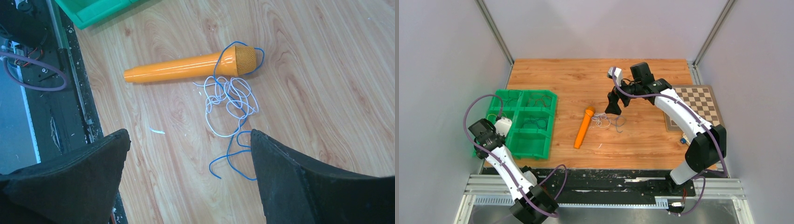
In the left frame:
How far do I need to slide sideways to line up with the orange toy microphone @ (186, 68)? I need it in m.
0.010 meters to the left

how far forward along the approach axis is the orange toy microphone @ (186, 68) relative to the finger tips
I need it in m.
0.186 meters

